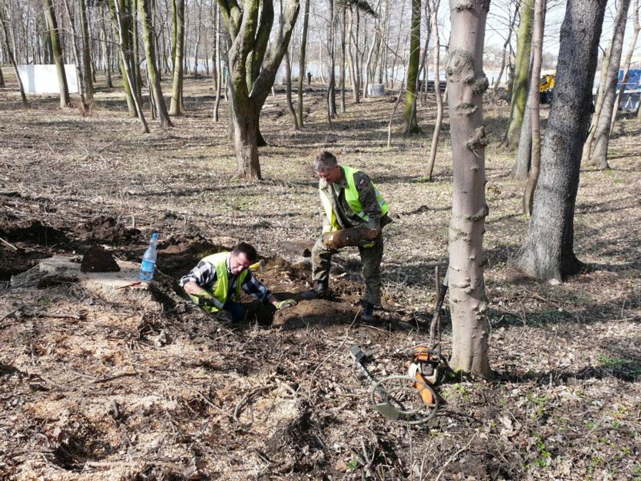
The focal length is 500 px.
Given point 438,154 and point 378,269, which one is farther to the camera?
point 438,154

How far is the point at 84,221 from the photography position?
739 cm

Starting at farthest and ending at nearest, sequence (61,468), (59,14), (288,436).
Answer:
(59,14)
(288,436)
(61,468)

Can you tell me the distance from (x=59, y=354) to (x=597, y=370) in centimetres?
433

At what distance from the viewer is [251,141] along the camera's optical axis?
1094 cm

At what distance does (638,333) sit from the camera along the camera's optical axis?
488cm

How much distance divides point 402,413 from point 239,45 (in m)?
9.00

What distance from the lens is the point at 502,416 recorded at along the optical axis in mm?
3559

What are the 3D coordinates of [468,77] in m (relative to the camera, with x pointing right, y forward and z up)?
(0.92, 3.12, 1.01)

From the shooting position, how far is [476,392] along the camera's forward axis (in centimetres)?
375

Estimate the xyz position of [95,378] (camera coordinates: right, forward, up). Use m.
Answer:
(-1.55, 3.44, -0.95)

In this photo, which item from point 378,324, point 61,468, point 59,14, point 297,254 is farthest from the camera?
point 59,14

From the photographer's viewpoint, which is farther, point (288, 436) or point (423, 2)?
point (423, 2)

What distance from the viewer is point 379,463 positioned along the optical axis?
308 centimetres

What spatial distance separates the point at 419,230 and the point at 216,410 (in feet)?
18.3

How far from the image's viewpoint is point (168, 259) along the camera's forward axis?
630cm

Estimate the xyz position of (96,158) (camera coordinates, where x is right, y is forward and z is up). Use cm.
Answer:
(-545, 1216, 199)

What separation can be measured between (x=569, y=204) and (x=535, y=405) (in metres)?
3.31

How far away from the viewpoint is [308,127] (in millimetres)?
20844

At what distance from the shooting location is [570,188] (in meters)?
6.11

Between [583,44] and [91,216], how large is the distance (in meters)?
7.26

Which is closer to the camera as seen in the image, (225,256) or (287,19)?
(225,256)

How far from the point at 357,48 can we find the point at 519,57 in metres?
11.0
